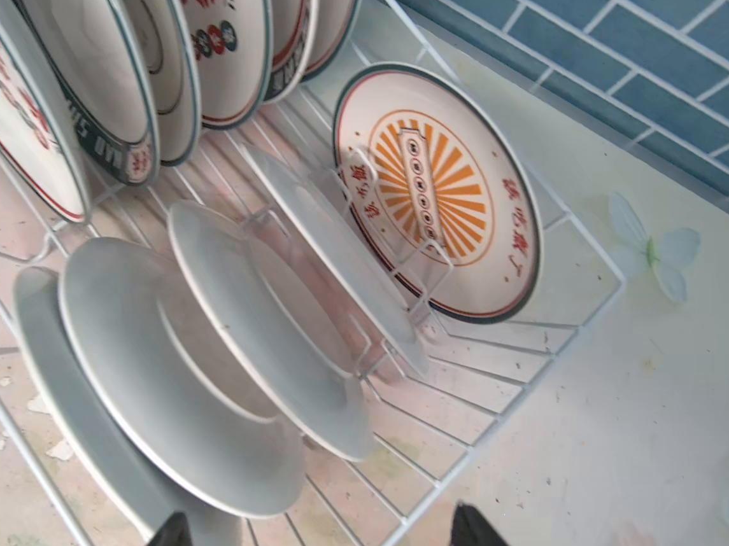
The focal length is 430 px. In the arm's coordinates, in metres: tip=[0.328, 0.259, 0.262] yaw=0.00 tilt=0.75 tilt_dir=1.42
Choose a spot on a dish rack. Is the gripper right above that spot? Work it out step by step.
Dish rack: at (457, 338)
Going straight down, the gripper lands at: (276, 467)
Error right in the picture ≈ 0.163 m
Error up in the picture ≈ 0.084 m
Picture right, in the arm's axes = (cos(yaw), sin(yaw)) = (cos(0.00), sin(0.00)) = (1.000, 0.000)
Picture up, in the arm's axes = (-sin(yaw), cos(yaw)) = (0.000, 1.000)
Move = error right × picture right + error up × picture up = 0.163 × (1.000, 0.000) + 0.084 × (0.000, 1.000) = (0.163, 0.084) m
Target = tip + move = (0.328, 0.259) + (0.163, 0.084) = (0.491, 0.343) m
Distance to move = √(0.163² + 0.084²) = 0.183 m
Lined up (within 0.02 m)? 0.183 ≥ 0.02, so no
